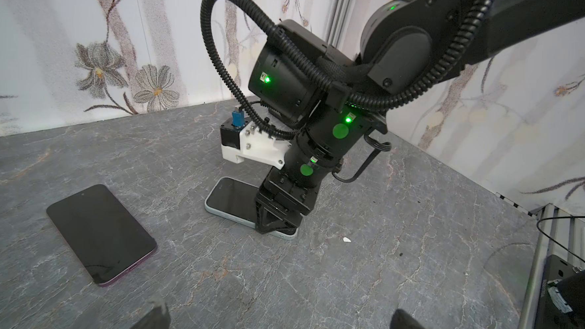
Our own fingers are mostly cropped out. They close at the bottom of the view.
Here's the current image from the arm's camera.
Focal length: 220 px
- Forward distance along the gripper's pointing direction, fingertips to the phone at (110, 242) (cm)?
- The forward offset of the phone at (110, 242) from the gripper's fingertips along the approach axis is 16.1 cm.
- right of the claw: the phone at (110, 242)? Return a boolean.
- False
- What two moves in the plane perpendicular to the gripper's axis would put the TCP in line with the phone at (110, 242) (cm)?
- To center the phone at (110, 242) on the tool axis, the gripper moves 20.9 cm to the left and 9.0 cm down.
